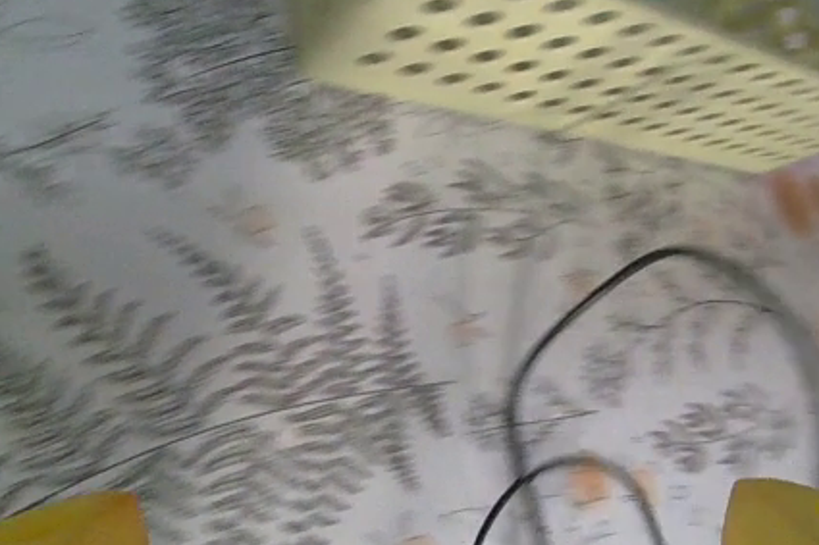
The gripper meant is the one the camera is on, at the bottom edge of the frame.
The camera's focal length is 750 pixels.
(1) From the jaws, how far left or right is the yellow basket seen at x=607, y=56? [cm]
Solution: right by 5.5
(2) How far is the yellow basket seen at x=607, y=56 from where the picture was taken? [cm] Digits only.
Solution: 22.9
